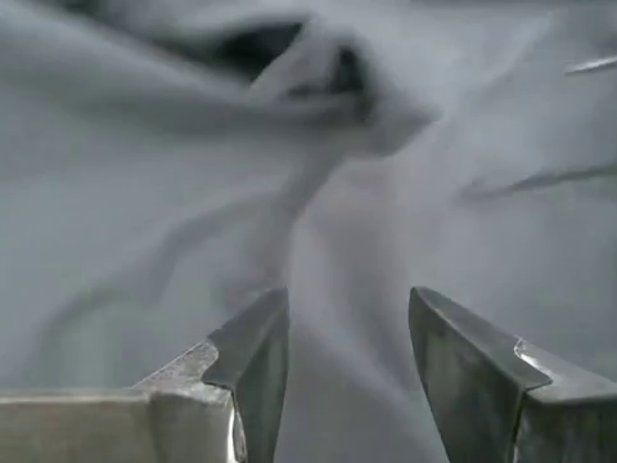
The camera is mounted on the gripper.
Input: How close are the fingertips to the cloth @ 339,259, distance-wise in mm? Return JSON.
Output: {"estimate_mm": 90}
